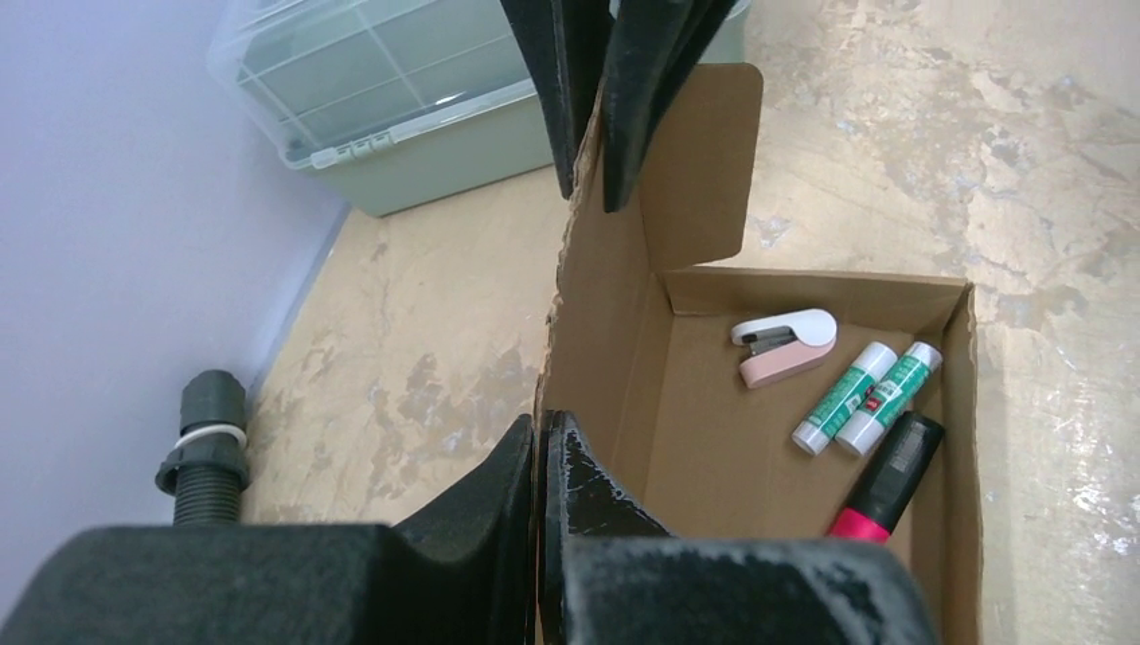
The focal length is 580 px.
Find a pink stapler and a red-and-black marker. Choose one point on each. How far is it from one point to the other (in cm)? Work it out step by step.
Pink stapler: pixel (789, 339), depth ≈ 38.1 cm
Red-and-black marker: pixel (881, 496), depth ≈ 32.8 cm
Difference in the image plane ≈ 9.5 cm
Depth difference = 38.1 - 32.8 = 5.3 cm
Straight-line distance = sqrt(difference in the image plane^2 + depth difference^2) = sqrt(9.5^2 + 5.3^2) = 10.9 cm
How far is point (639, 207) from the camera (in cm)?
27.5
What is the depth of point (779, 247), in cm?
44.3
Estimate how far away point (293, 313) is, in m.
0.61
